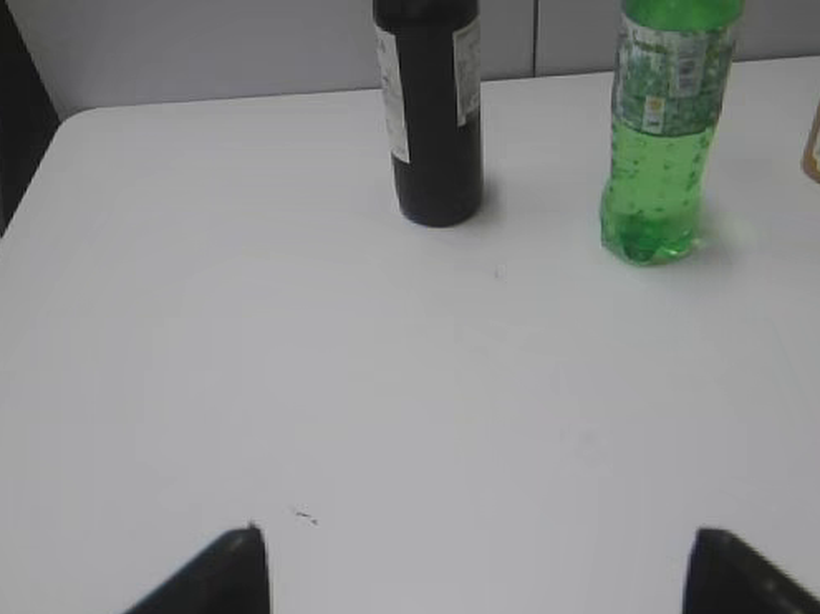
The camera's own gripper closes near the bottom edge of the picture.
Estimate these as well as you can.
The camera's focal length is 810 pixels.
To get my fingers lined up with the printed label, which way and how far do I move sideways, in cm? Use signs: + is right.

9.7

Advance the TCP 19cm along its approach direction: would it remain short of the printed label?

Yes.

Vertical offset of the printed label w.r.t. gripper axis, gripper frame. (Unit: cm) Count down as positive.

-6.7

